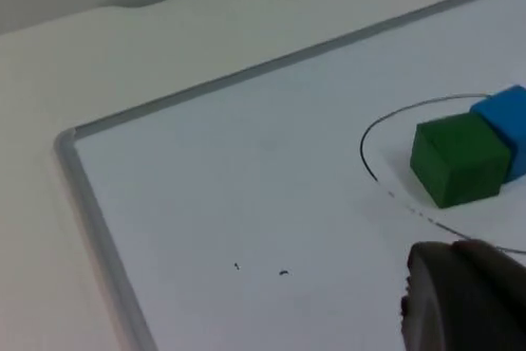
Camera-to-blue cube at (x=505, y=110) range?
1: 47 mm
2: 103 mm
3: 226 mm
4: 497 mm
4

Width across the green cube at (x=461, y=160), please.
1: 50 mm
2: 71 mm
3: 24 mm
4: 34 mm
2

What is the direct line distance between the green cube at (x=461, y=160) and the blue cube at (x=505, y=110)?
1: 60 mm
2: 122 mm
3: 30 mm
1

